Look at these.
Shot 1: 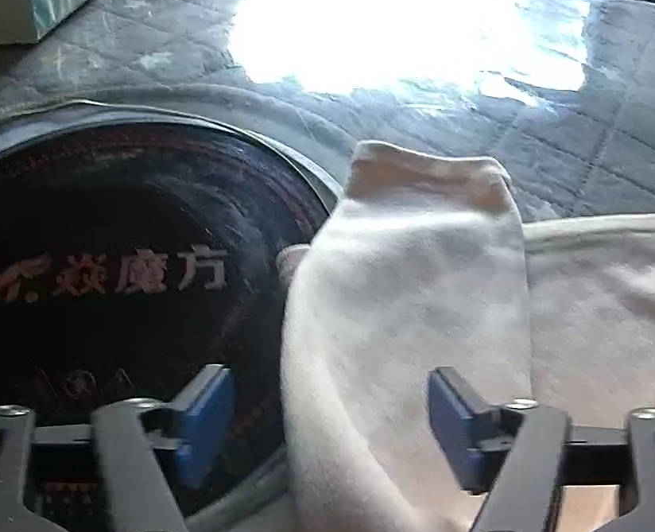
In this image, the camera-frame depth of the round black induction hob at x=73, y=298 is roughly 0.229 meters.
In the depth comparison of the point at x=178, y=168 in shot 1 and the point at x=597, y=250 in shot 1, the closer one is the point at x=597, y=250 in shot 1.
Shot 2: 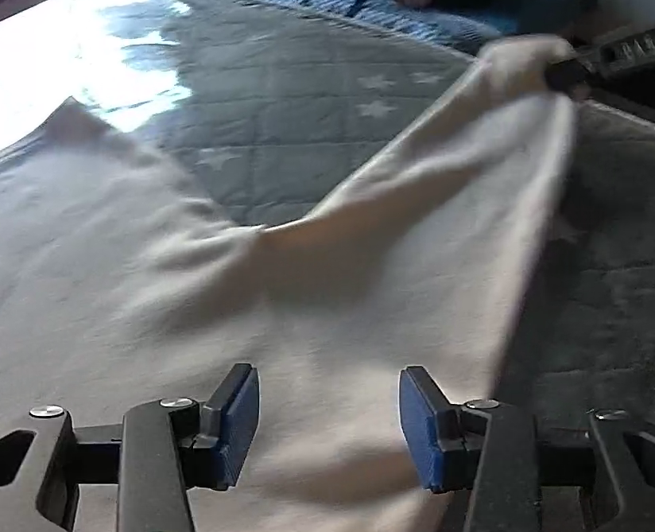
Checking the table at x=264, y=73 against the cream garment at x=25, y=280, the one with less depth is the cream garment.
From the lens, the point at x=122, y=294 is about 0.238 meters away.
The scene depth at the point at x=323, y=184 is 0.304 meters.
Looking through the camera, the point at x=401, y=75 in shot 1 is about 0.367 meters away.
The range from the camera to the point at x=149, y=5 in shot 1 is 0.439 meters.
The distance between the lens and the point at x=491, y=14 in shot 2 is 1.397 meters.
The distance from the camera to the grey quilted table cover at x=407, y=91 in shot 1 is 0.354 meters.
